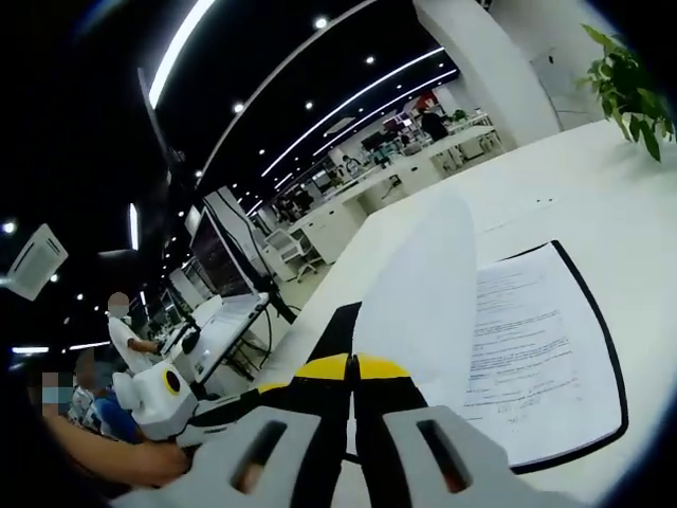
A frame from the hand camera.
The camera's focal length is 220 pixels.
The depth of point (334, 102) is 417.3 centimetres.
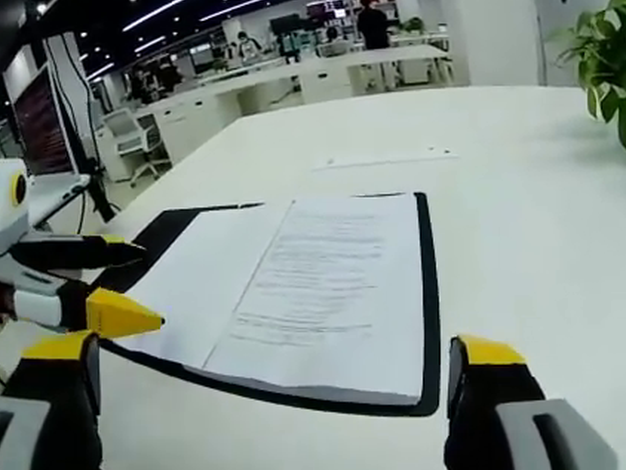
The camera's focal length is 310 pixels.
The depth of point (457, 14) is 195.5 centimetres.
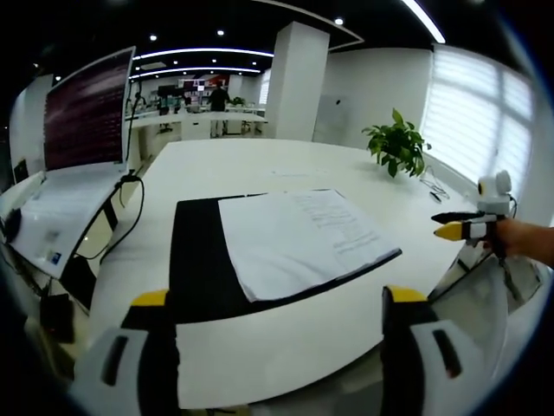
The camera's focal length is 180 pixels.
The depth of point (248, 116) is 253.8 centimetres.
